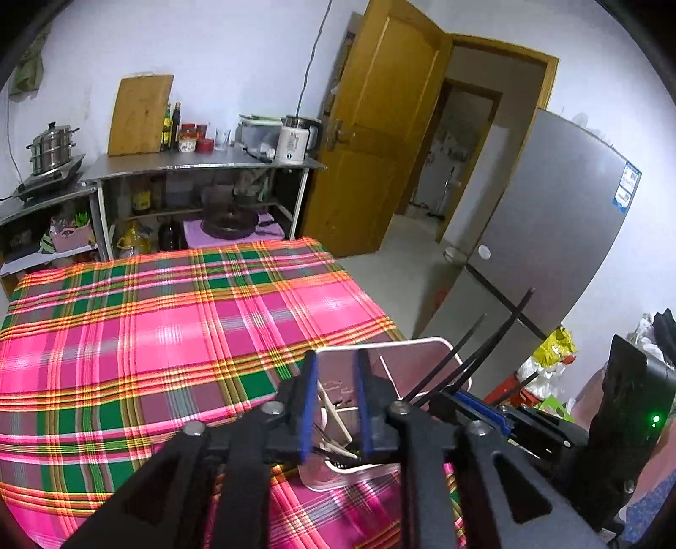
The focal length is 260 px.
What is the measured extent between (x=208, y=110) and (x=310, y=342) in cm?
140.8

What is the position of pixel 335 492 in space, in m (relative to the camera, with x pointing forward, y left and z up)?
(0.221, -0.002, -0.220)

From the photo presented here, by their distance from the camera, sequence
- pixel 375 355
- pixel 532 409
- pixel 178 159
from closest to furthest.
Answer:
pixel 532 409 < pixel 375 355 < pixel 178 159

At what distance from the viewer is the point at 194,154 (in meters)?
1.000

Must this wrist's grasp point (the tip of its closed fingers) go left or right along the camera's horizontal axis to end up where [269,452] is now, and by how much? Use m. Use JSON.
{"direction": "left", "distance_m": 0.018}

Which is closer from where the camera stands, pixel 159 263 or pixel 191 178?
pixel 159 263

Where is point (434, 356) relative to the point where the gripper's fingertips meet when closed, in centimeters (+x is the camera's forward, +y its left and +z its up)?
(12.5, -10.7, -3.6)

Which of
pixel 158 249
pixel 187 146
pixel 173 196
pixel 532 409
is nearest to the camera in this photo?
pixel 532 409

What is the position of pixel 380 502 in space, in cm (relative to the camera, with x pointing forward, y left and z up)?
(21.7, -5.2, -23.8)

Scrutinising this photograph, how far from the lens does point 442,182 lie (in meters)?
3.446

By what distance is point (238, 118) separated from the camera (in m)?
1.179

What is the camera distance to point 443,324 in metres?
1.159

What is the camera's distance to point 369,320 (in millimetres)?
442

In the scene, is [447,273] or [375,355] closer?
[375,355]

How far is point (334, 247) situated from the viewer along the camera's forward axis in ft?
6.061

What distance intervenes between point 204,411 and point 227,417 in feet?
0.093

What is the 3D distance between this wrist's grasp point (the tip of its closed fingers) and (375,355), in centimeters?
11.0

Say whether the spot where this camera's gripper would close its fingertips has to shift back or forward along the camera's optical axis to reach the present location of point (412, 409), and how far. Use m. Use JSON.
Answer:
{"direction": "back", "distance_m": 0.054}

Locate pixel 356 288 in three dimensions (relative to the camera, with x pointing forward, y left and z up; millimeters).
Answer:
(507, -44, 3)

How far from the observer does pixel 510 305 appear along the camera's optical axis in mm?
870

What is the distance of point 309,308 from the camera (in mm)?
435

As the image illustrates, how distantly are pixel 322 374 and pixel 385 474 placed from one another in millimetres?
160

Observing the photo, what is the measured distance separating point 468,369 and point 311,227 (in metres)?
1.510

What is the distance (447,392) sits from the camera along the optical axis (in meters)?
0.160

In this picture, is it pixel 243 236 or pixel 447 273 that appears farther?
pixel 447 273

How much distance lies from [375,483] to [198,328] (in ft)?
1.017

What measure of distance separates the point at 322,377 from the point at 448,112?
3.735 m
